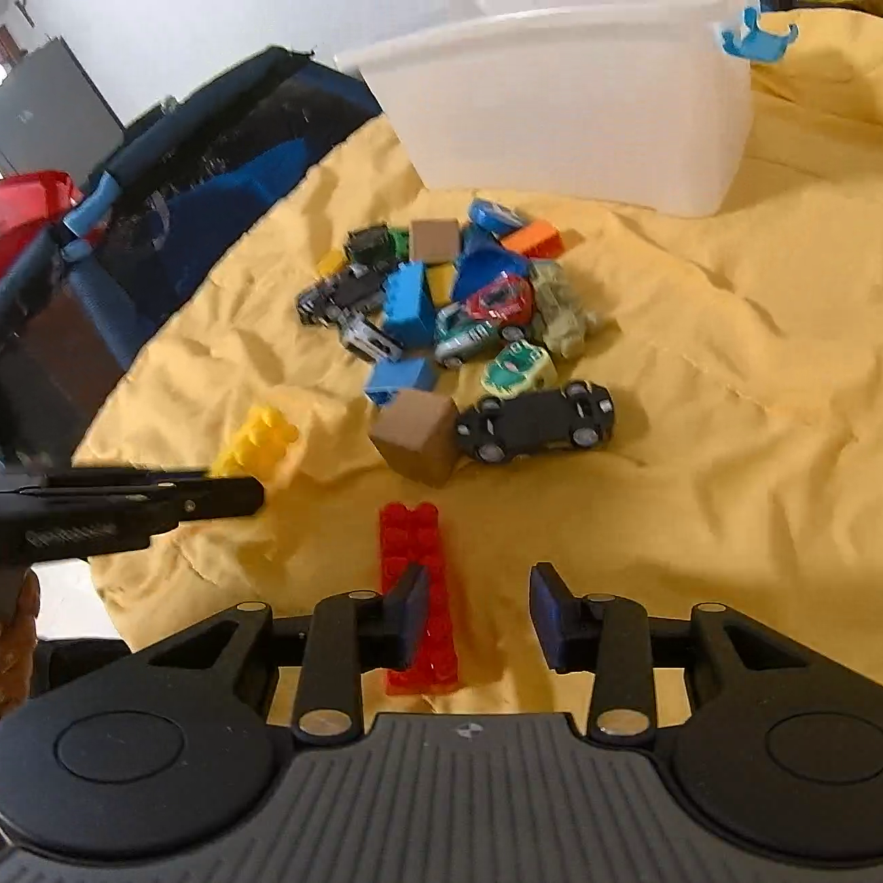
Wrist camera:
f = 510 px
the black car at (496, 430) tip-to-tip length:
6.7 cm.
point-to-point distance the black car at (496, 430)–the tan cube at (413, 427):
3.5 cm.
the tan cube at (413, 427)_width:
3.8 cm.
